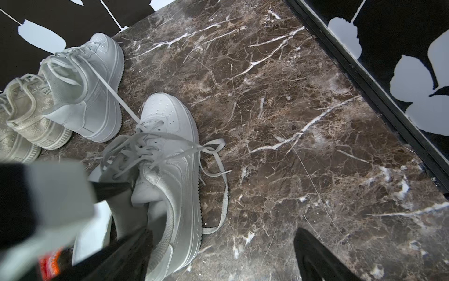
Operator: Should the camera pan left to bring the white sneaker located at 83,71 to the centre of the shot?
A: no
B: yes
Robot: B
Operator: Camera's view: is leftward or rightward the way to push the shoe located at 161,150 so it ends up touching the white sneaker located at 83,71?
A: leftward
B: rightward
Robot: A
